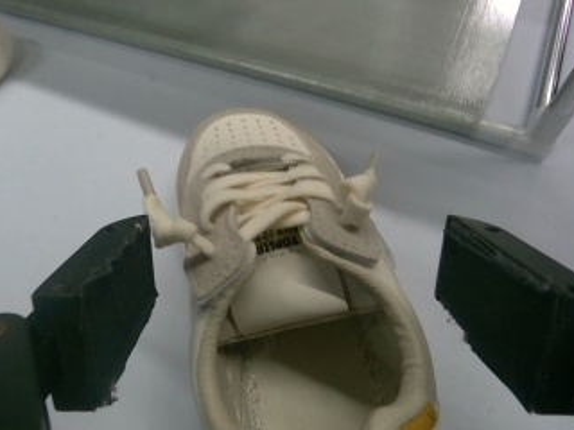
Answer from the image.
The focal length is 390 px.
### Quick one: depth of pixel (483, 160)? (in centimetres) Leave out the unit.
20.0

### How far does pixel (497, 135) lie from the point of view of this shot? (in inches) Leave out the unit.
7.9

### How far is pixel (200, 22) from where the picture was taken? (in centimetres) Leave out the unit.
27.7

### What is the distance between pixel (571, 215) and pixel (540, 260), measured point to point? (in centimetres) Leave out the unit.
13.3

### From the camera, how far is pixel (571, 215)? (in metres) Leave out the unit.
0.181

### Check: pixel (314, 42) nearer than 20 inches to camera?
yes

